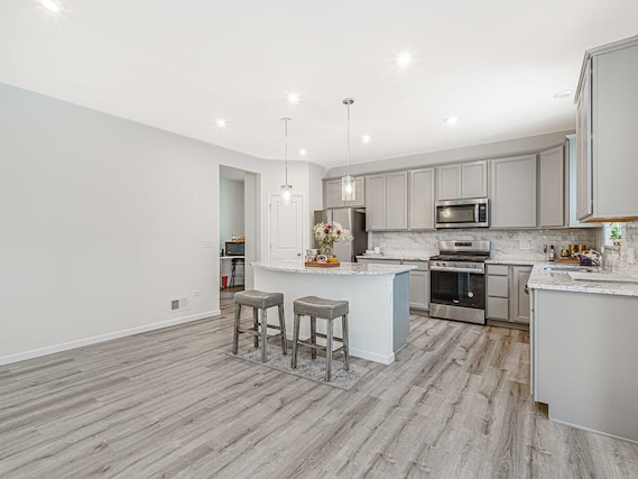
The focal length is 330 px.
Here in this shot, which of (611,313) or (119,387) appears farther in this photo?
(119,387)

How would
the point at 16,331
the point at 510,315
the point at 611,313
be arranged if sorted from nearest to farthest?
the point at 611,313, the point at 16,331, the point at 510,315

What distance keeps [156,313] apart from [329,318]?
2821mm

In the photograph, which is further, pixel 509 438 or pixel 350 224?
pixel 350 224

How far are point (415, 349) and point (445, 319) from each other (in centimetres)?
156

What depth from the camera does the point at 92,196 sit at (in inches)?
152

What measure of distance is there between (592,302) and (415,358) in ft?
5.75

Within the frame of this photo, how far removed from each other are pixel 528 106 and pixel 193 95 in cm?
369

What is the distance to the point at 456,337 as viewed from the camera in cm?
416

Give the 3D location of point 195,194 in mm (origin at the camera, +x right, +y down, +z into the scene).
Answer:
(-1870, -682, 4973)

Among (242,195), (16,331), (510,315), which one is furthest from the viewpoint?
(242,195)

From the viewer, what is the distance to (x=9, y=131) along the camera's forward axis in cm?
329

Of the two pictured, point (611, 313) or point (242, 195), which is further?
point (242, 195)

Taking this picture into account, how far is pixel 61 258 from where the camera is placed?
11.9ft

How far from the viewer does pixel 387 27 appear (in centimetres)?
233

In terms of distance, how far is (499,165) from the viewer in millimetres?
4849

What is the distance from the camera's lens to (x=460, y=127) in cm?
433

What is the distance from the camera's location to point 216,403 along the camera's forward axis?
2.51m

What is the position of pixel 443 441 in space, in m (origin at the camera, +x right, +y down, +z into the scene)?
(0.78, 1.26, 2.03)

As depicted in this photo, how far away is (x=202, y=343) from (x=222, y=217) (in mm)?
5019

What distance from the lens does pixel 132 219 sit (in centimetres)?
424

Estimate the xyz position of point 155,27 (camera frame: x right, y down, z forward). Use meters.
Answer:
(-1.17, -1.52, 2.35)

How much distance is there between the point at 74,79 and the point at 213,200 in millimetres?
2368
